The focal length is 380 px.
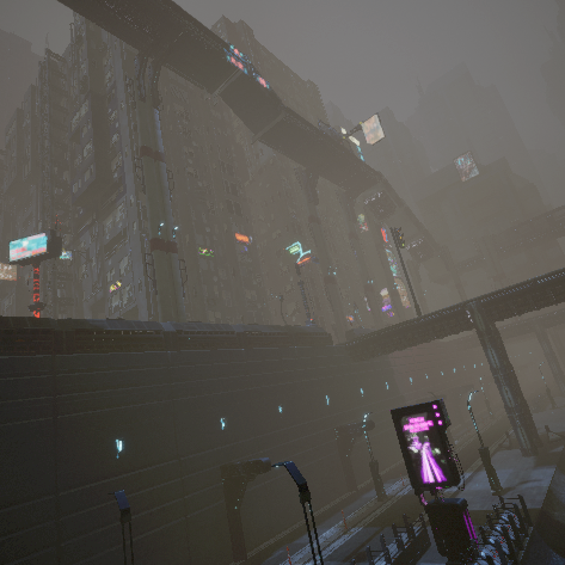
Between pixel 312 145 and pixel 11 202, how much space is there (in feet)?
169

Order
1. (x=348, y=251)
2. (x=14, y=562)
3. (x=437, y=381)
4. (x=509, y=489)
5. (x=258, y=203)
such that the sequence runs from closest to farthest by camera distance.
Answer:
(x=14, y=562) < (x=509, y=489) < (x=437, y=381) < (x=258, y=203) < (x=348, y=251)

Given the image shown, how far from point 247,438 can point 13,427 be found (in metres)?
13.2

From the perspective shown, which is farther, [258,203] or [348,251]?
[348,251]

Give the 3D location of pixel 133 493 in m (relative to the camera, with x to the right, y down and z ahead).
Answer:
(-7.17, 10.21, 18.87)

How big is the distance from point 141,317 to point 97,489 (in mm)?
18888

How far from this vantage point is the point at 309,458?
1121 inches

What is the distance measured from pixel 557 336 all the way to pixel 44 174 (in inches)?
3471

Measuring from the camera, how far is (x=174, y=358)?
23.2 meters

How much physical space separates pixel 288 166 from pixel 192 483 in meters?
55.7

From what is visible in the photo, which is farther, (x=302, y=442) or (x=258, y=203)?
(x=258, y=203)

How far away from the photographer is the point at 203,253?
4198 cm

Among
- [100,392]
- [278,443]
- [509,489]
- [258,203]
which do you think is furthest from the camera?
[258,203]

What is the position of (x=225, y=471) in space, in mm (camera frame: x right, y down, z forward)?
(-3283, 10964, 22439)

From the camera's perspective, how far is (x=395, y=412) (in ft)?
54.3

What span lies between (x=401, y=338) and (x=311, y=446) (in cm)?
1240

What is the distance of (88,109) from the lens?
44453mm

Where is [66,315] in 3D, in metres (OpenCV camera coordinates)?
(-25.07, 3.86, 45.89)

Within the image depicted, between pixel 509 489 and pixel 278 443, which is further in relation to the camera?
pixel 278 443

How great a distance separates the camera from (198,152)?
1987 inches

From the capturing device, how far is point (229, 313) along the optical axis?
4391cm

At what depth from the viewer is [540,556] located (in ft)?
47.8

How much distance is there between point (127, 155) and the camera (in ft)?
133
